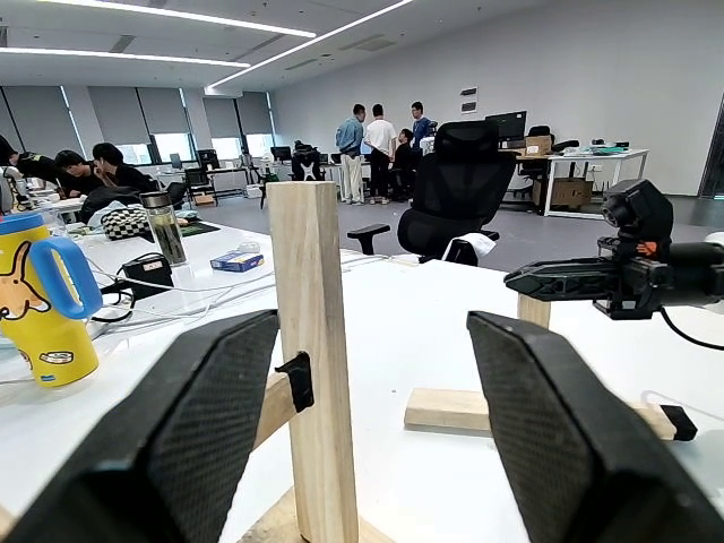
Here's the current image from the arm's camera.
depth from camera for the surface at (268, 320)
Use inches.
3.6 inches
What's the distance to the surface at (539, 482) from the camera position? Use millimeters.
63 millimeters
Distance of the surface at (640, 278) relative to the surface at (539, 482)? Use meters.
0.246 meters
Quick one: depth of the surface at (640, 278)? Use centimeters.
24.3 centimeters
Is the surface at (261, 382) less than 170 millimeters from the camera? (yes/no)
yes
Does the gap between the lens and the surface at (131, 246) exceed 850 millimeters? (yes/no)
yes
